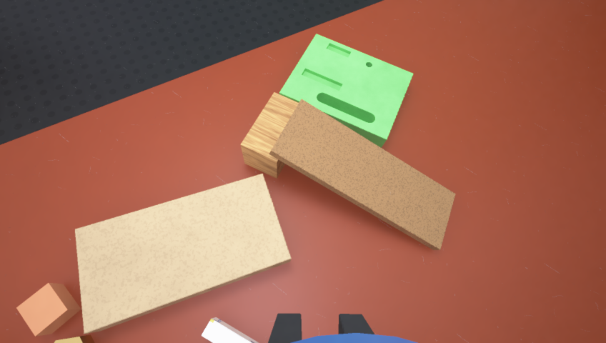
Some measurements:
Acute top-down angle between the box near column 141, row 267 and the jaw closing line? 20°
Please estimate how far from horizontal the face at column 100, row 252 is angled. 0°
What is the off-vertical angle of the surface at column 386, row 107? 90°
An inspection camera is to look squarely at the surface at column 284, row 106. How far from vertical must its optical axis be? 0°
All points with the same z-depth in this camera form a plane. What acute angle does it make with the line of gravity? 67°
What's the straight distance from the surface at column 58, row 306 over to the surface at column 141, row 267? 3 inches
